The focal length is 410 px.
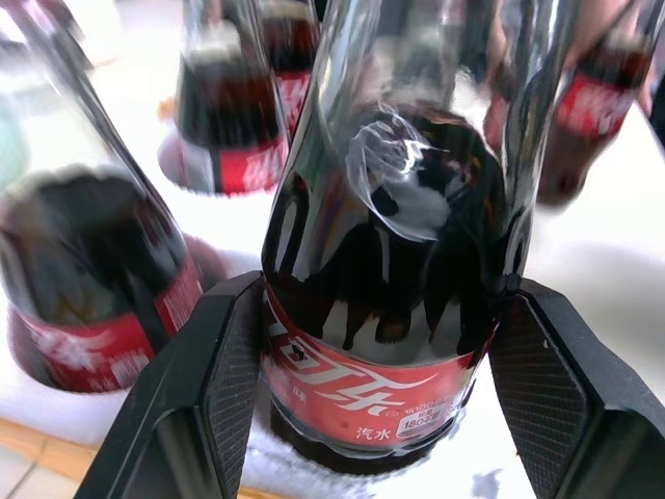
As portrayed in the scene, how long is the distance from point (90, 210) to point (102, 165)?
0.038ft

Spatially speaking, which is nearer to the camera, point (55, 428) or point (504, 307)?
point (504, 307)

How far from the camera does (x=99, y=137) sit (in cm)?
10.0

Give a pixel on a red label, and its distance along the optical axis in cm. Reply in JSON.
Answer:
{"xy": [357, 391], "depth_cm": 7.6}

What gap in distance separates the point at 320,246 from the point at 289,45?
194 millimetres

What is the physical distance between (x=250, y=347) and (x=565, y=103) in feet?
1.090

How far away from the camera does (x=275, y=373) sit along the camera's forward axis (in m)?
0.090

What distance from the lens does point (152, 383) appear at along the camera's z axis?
63mm

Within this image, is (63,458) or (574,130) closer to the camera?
(63,458)

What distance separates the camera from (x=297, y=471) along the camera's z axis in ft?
0.318

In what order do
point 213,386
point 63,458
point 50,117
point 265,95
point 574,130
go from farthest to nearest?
point 574,130
point 265,95
point 63,458
point 50,117
point 213,386

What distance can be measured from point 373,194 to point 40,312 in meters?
0.100

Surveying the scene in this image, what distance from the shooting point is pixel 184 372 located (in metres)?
0.063

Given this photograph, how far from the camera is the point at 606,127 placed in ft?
1.013

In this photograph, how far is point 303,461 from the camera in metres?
0.098

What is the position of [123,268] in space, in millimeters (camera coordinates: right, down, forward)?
(-56, 5, 111)

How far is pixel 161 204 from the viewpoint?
127 mm

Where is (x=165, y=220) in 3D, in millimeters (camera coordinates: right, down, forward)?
(-51, -9, 125)
